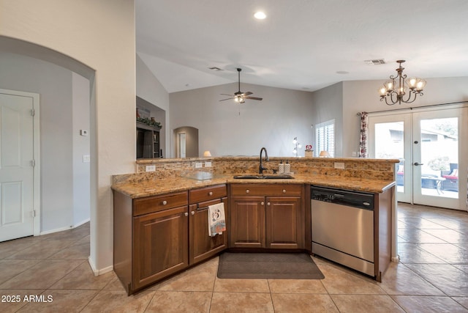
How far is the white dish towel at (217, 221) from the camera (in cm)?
228.7
